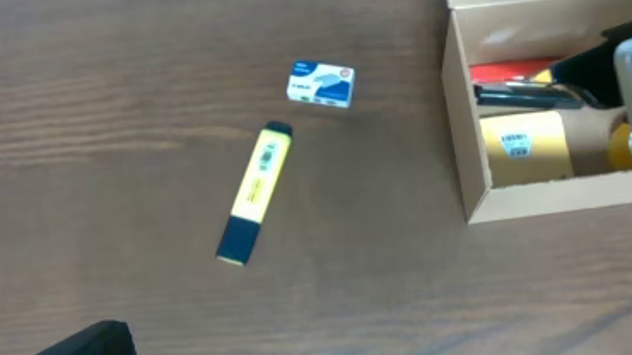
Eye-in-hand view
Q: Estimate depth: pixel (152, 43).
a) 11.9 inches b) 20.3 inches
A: b)
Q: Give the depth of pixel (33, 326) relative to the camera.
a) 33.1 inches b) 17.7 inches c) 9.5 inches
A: b)
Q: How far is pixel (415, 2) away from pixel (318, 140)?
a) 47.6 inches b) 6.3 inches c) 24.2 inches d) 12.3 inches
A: b)
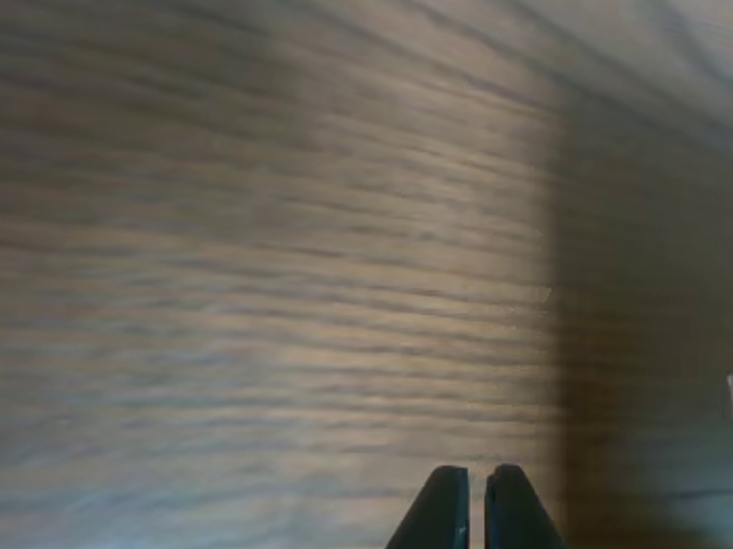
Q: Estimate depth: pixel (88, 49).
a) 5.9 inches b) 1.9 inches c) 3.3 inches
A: a)
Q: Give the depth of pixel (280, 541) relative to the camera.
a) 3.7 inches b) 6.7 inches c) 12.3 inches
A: b)
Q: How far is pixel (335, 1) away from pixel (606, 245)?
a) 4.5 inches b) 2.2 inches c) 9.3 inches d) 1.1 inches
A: a)
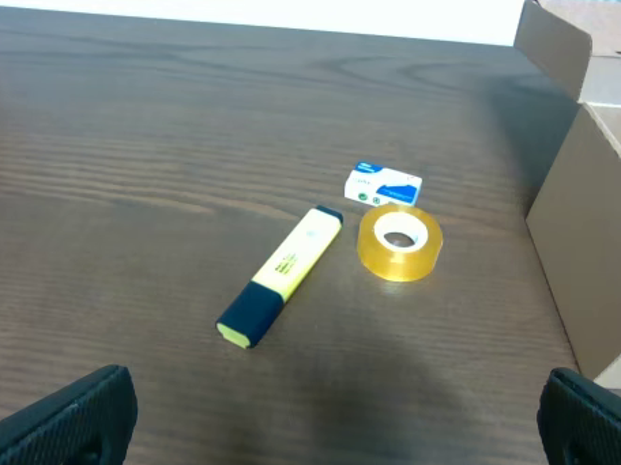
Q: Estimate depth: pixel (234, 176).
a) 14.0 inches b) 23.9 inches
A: a)
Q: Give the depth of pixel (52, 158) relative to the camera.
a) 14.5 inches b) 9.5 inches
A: a)
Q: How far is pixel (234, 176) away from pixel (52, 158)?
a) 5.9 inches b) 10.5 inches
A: a)
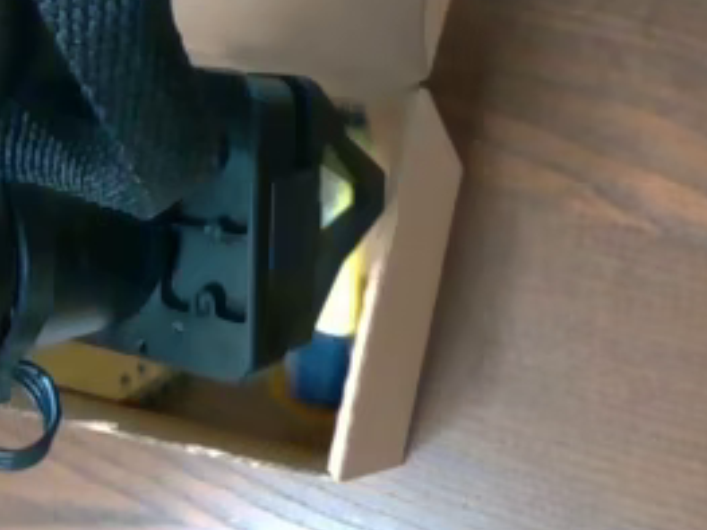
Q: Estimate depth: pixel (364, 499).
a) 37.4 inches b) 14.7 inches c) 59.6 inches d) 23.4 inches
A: b)
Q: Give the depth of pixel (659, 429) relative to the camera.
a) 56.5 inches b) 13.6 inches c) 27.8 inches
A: b)
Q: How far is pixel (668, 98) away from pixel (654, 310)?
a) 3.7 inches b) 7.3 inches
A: a)
